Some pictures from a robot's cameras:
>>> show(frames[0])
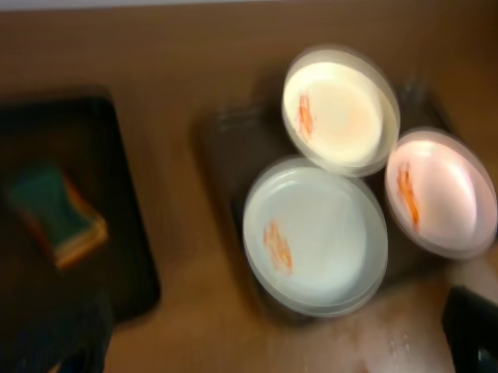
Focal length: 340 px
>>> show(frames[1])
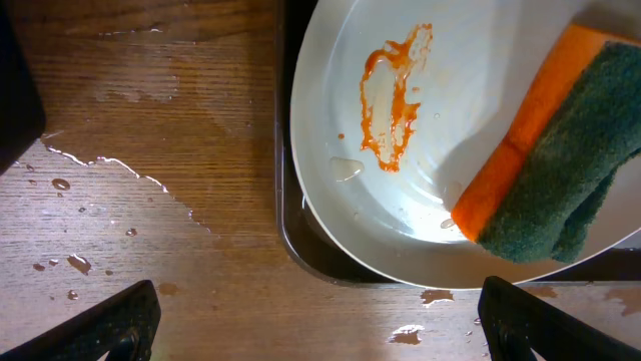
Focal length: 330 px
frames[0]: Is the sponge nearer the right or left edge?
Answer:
Left
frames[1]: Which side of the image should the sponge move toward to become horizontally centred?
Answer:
Left
